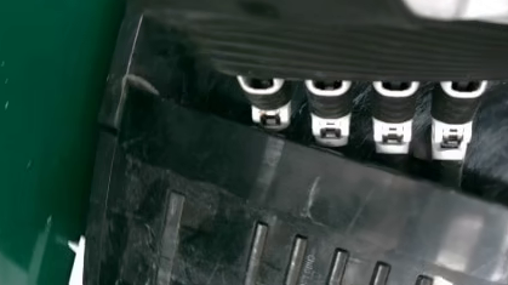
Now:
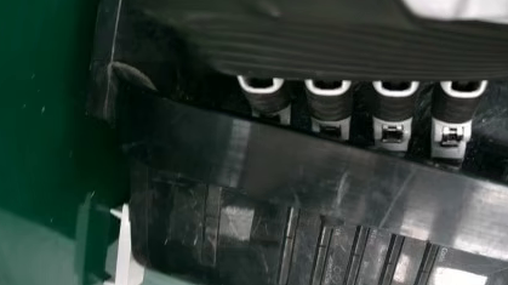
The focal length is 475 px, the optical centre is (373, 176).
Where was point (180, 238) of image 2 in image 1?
[131, 280]
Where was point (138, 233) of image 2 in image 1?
[90, 270]
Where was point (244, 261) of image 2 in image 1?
out of view
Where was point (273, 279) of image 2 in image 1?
out of view
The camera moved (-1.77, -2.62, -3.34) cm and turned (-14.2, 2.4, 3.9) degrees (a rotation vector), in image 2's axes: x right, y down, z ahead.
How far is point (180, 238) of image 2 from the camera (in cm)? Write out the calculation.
Match in image 1: (131, 280)
Lens distortion: too large to triangulate
Estimated depth ~ 23.8 cm
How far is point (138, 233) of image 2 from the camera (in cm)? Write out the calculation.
Match in image 1: (90, 270)
Lens distortion: too large to triangulate
Estimated depth ~ 24.1 cm
